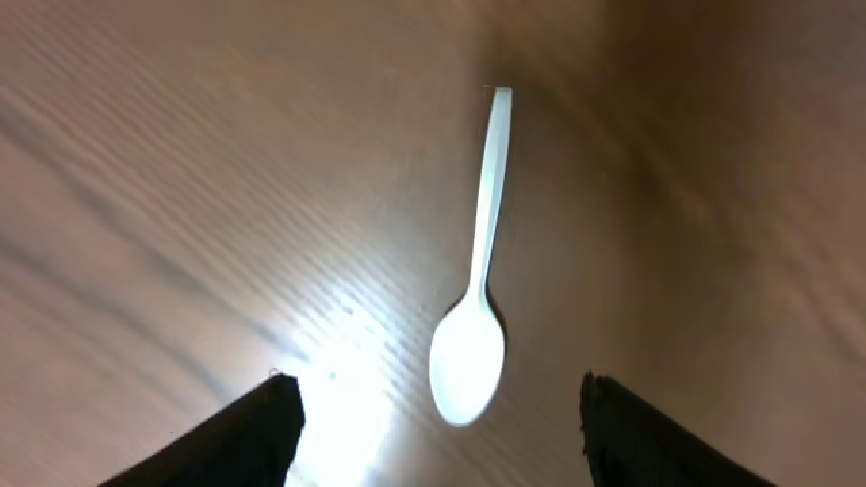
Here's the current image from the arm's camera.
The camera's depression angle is 80°.
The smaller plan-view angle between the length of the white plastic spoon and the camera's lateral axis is 83°.
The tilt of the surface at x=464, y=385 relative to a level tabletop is 8°.
